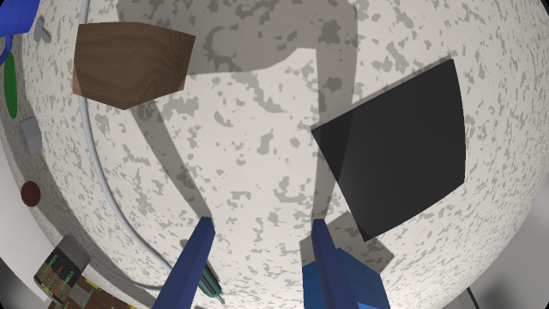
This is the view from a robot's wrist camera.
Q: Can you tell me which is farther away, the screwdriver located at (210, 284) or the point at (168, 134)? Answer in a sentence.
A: Ranking the screwdriver located at (210, 284) and the point at (168, 134) by depth, the farther comes out as the screwdriver located at (210, 284).
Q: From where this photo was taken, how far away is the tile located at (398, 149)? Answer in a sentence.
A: In this image, the depth of the tile located at (398, 149) is roughly 8.9 cm.
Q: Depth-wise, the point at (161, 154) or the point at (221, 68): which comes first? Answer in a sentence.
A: Of the point at (161, 154) and the point at (221, 68), nearest the camera position is the point at (221, 68).
